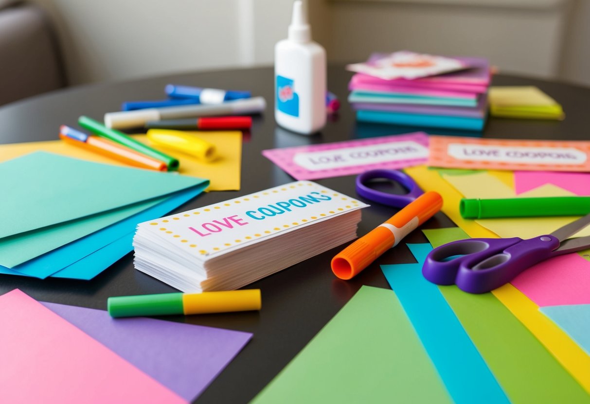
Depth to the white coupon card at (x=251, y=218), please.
57.3 cm

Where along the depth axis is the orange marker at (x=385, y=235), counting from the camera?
57.7 cm

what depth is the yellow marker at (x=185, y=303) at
52.1 cm

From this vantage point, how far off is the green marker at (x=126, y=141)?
73.8 cm

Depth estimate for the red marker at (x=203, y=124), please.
79.3 cm

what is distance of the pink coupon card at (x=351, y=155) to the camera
73.9 cm

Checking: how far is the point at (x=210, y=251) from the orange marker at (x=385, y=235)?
11.9 cm

